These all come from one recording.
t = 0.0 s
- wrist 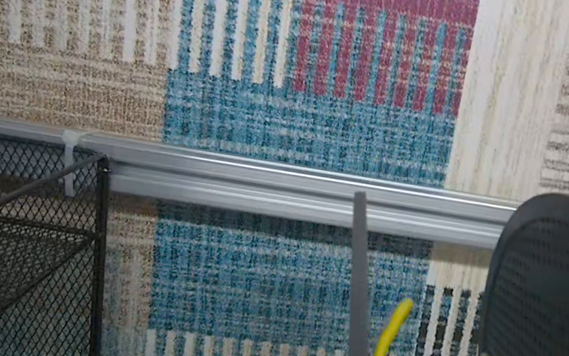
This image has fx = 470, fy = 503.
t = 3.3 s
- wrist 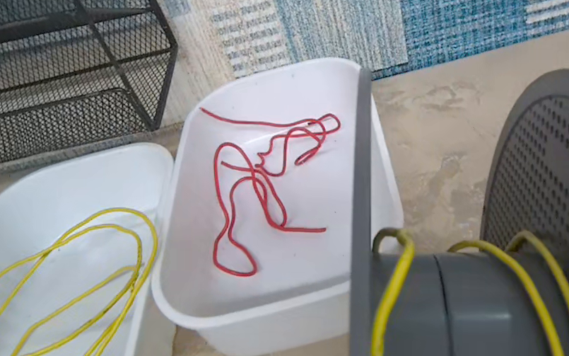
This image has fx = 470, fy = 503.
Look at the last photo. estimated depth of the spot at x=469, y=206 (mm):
356
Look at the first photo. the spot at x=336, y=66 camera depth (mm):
342
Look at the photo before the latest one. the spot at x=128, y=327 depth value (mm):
403
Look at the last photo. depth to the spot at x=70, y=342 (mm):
392
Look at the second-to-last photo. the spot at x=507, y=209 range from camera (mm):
300
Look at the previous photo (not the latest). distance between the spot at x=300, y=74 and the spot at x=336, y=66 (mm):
27
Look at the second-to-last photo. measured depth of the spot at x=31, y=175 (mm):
330
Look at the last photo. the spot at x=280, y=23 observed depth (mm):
514
